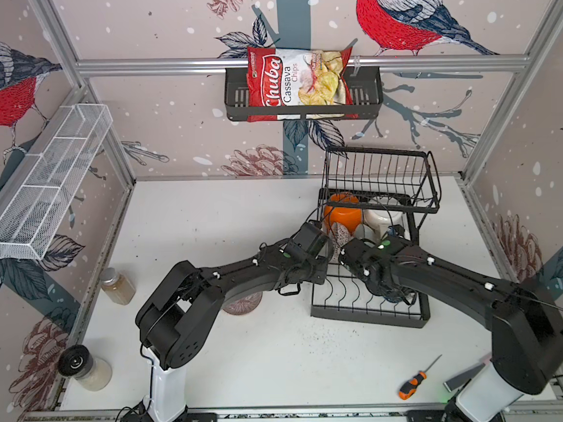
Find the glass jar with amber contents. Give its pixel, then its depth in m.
(116, 285), 0.882 m
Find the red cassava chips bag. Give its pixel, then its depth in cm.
(275, 76), 88.2 cm
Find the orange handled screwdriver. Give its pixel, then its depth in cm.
(409, 388), 79.0 cm
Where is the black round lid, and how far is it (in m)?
(75, 354), 0.742 m
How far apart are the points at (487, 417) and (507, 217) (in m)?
0.651
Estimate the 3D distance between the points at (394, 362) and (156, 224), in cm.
78.4
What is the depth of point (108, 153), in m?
1.159
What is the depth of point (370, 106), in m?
0.929
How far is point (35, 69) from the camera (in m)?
0.831
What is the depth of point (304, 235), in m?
0.737
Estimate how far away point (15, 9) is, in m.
0.787
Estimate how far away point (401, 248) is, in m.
0.628
